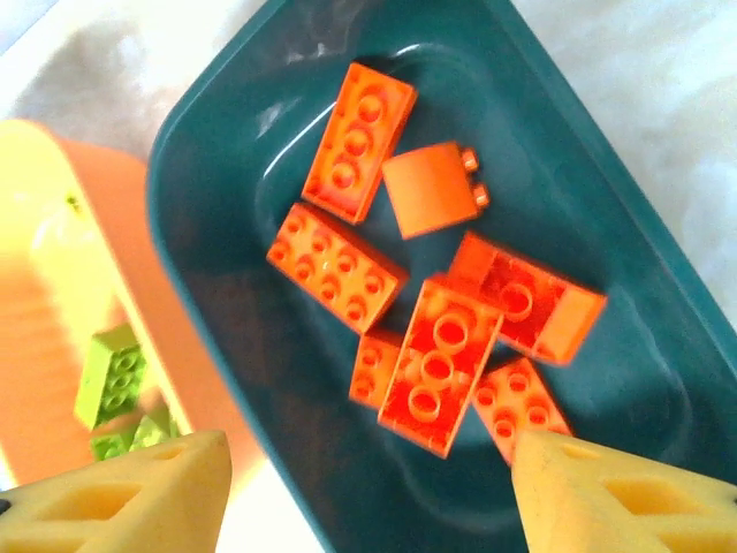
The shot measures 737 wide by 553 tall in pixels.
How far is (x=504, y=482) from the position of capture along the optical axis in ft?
0.705

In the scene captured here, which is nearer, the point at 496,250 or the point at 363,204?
the point at 496,250

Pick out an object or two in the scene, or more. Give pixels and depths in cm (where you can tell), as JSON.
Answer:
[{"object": "orange tub", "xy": [69, 300], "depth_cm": 32.2}, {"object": "teal tub", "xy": [610, 230]}]

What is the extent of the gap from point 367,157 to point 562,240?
92 millimetres

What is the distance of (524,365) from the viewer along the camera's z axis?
0.640 feet

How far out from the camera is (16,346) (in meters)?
0.301

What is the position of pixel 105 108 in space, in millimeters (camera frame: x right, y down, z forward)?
(-168, -110, 286)

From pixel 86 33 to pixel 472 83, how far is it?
9.83 inches

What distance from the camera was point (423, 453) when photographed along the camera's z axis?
0.230 metres

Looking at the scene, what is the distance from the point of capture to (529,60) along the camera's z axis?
5.02 inches

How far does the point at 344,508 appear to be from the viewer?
19.9 centimetres

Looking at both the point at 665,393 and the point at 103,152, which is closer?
the point at 665,393

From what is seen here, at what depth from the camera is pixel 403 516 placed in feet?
0.722

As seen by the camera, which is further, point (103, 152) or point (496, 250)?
point (103, 152)

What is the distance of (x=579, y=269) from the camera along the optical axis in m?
0.188

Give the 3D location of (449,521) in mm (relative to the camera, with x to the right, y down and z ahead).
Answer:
(40, 120, 224)

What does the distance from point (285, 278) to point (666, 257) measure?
0.173 m

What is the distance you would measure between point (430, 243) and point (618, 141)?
87 millimetres
